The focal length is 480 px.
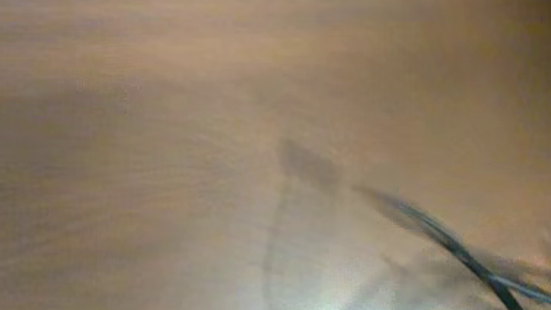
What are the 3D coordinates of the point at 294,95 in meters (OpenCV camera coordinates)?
(0.018, -0.050, 0.413)

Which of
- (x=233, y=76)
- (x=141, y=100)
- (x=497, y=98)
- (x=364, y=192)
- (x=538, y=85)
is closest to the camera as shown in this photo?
(x=141, y=100)

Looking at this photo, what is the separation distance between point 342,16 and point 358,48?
0.111ft

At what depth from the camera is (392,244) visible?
43.0 cm

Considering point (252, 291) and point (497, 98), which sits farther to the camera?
point (497, 98)

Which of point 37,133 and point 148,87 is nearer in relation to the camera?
point 37,133

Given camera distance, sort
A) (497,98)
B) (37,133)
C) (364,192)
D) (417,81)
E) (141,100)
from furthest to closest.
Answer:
(497,98), (417,81), (364,192), (141,100), (37,133)

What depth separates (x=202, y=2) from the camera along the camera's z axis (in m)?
0.389

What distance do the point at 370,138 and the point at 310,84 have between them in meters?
0.077

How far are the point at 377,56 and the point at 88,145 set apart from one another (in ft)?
0.936

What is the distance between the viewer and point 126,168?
0.331m

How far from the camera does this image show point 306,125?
412 millimetres

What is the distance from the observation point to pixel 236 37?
0.397m

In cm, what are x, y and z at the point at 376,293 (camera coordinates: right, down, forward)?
(9.0, 12.3, 40.9)

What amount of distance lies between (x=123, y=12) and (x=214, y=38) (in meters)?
0.067

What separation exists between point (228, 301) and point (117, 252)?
8.5cm

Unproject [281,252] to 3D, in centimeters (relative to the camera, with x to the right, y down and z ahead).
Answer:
(0.5, 7.7, 37.2)

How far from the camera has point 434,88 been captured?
1.671ft

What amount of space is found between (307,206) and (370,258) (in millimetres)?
78

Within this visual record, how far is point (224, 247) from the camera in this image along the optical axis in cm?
35.0

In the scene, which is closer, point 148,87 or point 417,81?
point 148,87

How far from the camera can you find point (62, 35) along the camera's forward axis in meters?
0.332

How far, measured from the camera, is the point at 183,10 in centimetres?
38.0
